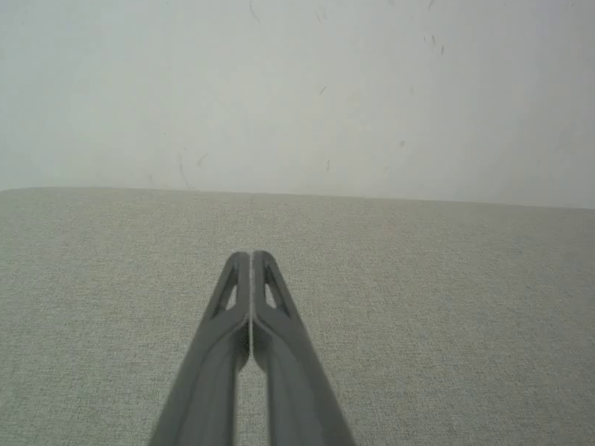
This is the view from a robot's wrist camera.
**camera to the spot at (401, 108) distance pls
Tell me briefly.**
From where the picture was taken, the spot at (401, 108) is about 63.8 cm away.

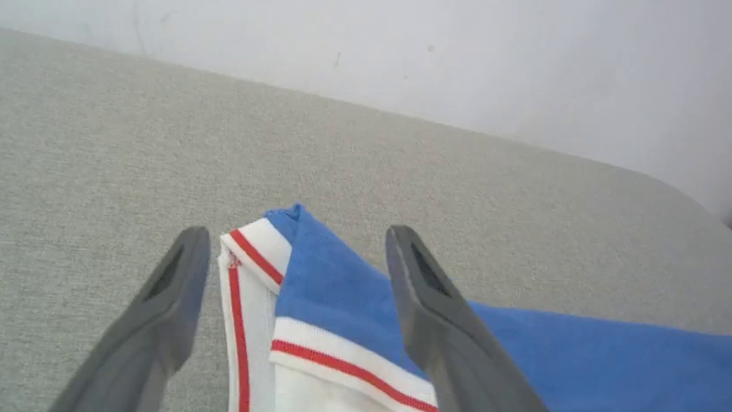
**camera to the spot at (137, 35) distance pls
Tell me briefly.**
From where the picture was taken, the spot at (137, 35) is about 54.2 cm away.

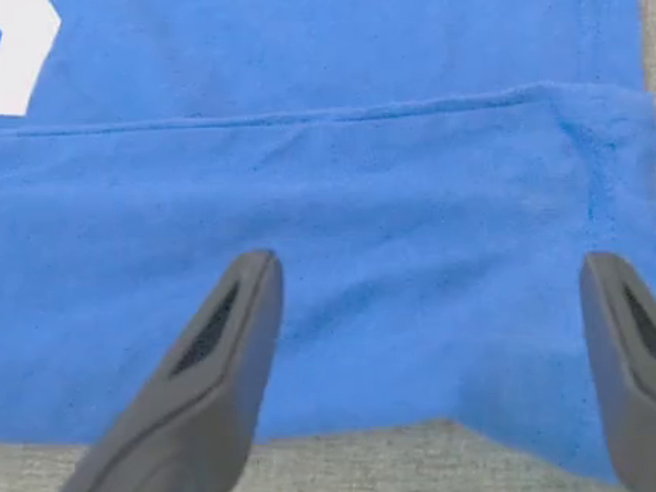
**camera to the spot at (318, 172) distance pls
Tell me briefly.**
From where the picture was taken, the spot at (318, 172) is about 20.1 cm away.

